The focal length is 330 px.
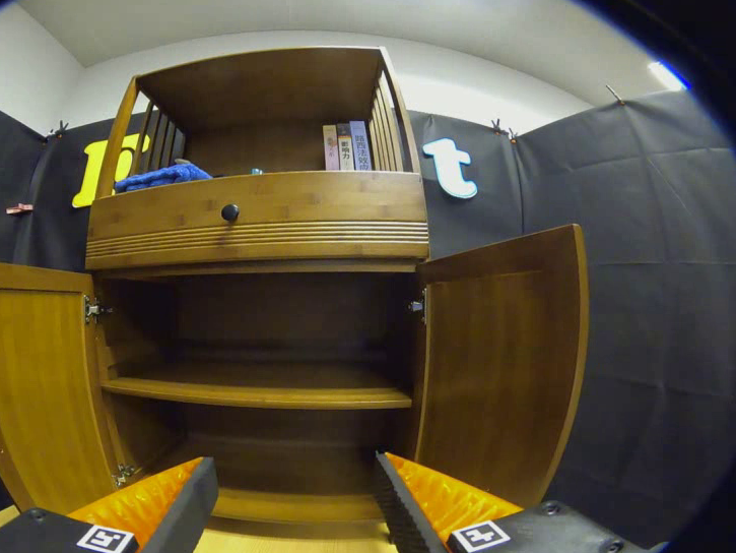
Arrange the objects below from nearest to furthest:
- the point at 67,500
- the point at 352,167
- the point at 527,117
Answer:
the point at 67,500
the point at 352,167
the point at 527,117

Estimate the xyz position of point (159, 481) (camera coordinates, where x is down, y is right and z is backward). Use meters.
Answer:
(0.096, -0.081, -0.088)

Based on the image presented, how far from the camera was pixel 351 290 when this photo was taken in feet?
2.738

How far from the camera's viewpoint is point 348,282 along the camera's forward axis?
83.6cm

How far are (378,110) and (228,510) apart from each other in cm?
104.2

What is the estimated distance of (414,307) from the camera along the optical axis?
452 millimetres

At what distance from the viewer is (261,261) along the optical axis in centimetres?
43.7

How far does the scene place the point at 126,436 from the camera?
0.417 m

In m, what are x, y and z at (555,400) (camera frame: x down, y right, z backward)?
(0.091, 0.142, -0.192)

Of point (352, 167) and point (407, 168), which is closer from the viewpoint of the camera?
point (407, 168)

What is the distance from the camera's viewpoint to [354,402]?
0.446 meters

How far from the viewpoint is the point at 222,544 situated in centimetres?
37.1

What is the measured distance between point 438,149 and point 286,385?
1053mm

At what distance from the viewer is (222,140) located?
80.7 cm

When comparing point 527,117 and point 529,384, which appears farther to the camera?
point 527,117

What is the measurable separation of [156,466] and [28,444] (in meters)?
0.411

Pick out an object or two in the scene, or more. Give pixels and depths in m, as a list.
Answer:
- bare shelf (259, 387): 0.485 m
- blue cloth (159, 177): 0.455 m
- wooden shoe cabinet (259, 235): 0.430 m
